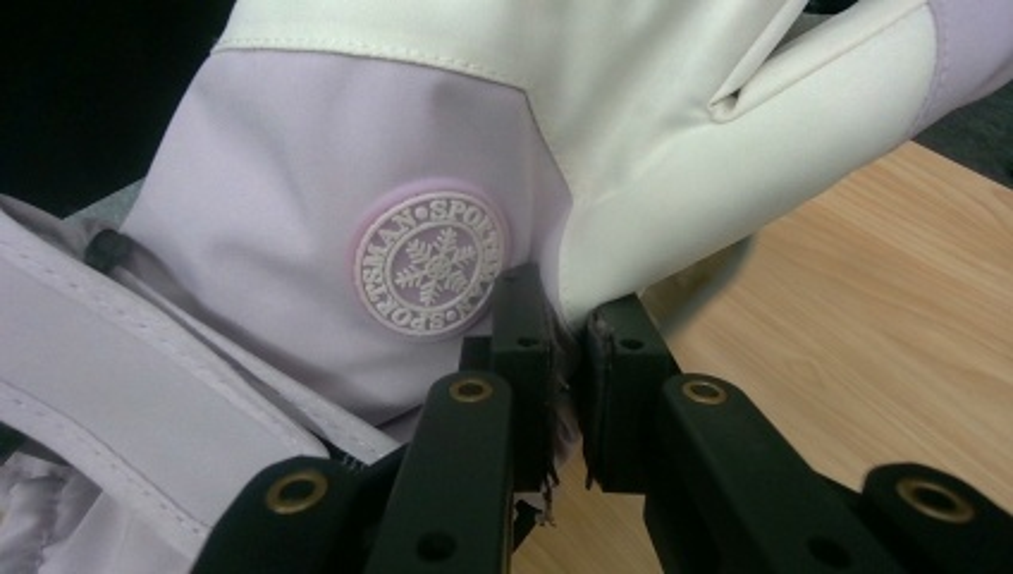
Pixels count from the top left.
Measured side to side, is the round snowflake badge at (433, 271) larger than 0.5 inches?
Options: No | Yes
Yes
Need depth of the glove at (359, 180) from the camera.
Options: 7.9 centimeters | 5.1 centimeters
7.9 centimeters
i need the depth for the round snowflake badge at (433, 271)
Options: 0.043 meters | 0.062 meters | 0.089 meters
0.089 meters
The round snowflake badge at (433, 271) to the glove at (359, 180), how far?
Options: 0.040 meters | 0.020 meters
0.020 meters
